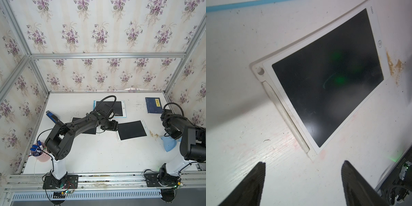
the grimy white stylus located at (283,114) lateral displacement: left: 2.9 cm
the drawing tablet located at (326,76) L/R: right
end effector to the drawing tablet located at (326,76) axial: 12.3 cm
